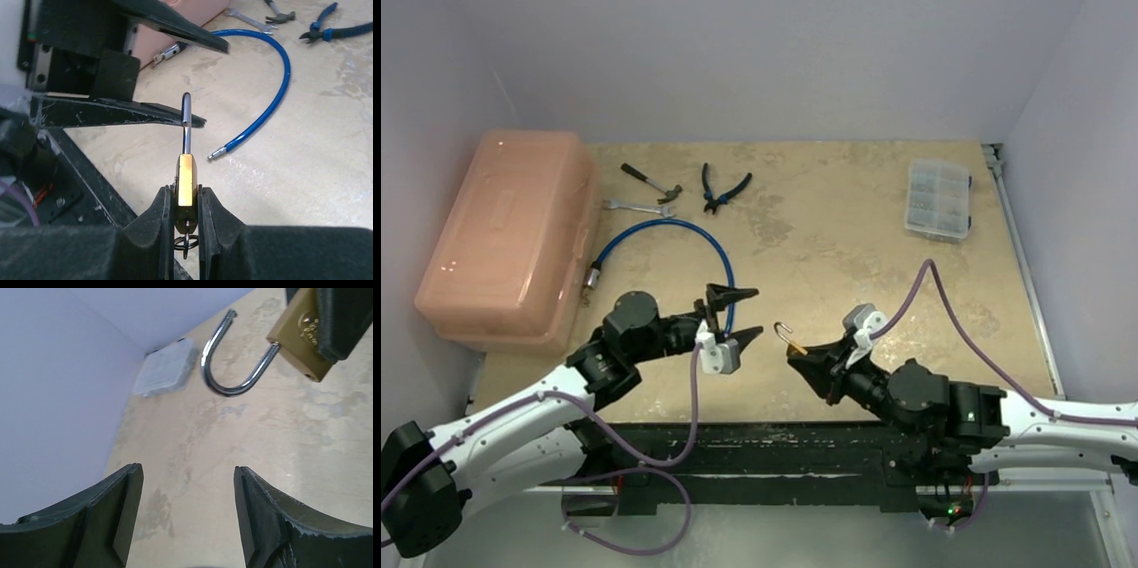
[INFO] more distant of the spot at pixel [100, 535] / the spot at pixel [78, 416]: the spot at pixel [78, 416]
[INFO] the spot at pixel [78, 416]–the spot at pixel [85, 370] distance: 5.7 inches
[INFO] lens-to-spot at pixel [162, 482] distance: 20.4 inches
